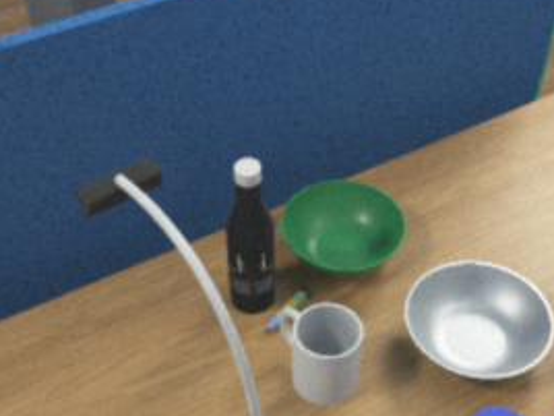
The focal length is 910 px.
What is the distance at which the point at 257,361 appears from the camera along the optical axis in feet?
3.755

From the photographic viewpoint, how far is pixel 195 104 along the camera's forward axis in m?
1.235

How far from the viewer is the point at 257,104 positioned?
50.93 inches

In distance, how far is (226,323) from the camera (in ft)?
2.914

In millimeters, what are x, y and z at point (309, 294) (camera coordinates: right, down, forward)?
(42, 115, 1205)

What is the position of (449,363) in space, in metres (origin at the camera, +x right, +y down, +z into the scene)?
(0.217, 0.194, 1.128)

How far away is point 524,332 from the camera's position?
115.7 centimetres

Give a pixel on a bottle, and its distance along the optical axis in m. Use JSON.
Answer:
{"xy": [251, 243], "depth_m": 1.103}

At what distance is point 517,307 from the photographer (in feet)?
3.866

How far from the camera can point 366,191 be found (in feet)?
4.262

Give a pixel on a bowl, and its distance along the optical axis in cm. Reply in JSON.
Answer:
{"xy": [478, 319], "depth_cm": 118.5}

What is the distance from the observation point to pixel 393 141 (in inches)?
59.28
